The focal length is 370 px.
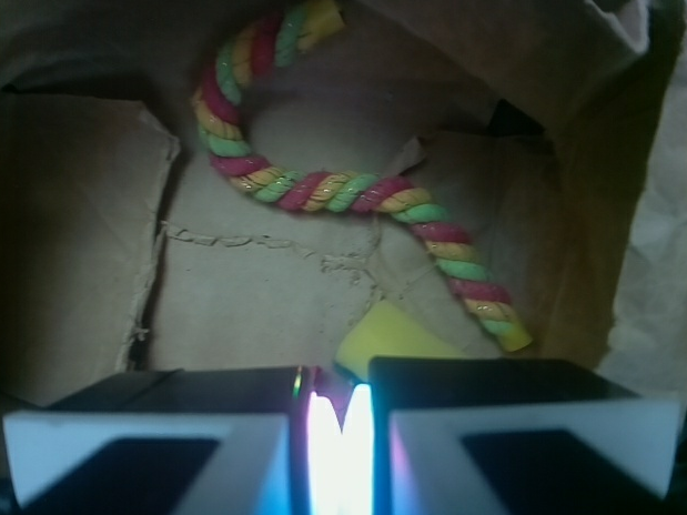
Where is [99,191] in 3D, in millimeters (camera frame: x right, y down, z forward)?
(-117, -32, 166)

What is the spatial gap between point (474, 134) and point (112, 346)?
0.203m

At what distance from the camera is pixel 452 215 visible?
17.8cm

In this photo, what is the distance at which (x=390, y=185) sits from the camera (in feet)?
0.527

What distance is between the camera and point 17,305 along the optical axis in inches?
6.55

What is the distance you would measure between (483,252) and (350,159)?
7.8 centimetres

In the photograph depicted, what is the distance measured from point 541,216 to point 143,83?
20.1cm

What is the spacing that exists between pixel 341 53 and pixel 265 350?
5.48 inches

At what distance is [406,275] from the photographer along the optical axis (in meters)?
0.180

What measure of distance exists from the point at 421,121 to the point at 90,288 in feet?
0.592

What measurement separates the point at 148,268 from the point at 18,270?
2.77 inches

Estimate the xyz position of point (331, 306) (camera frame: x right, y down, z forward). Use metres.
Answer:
(-0.006, 0.024, 0.179)

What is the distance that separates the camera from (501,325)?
0.171 meters

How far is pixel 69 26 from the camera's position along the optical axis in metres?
0.134

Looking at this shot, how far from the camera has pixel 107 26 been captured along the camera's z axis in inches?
5.41

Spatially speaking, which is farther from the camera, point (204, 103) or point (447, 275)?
point (447, 275)

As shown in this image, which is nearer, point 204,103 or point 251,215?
point 204,103

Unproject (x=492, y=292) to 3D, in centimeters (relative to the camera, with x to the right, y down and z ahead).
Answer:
(6.9, 1.6, 17.0)

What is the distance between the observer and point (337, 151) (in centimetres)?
17.7

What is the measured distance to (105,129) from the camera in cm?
16.2
